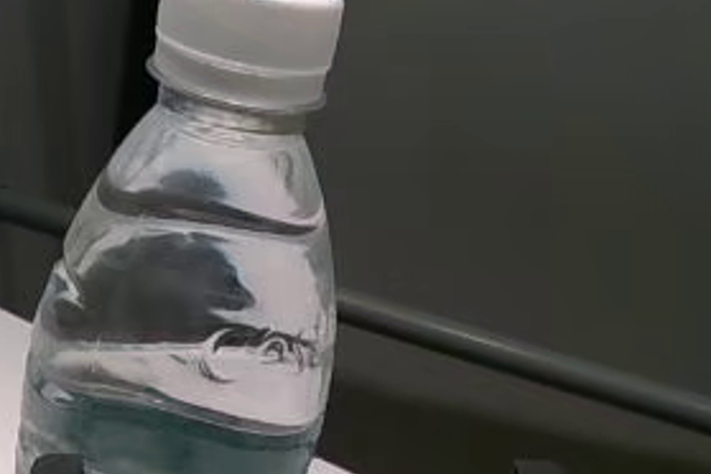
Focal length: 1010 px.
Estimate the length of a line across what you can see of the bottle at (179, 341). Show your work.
Real span ≈ 5.7 cm
Edge pixels: (35, 315), (329, 369)
Span in the image = √((329 - 35)² + (369 - 315)²) = 299 px
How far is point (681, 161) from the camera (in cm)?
74.3
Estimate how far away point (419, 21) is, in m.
0.766
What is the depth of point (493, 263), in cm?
82.8
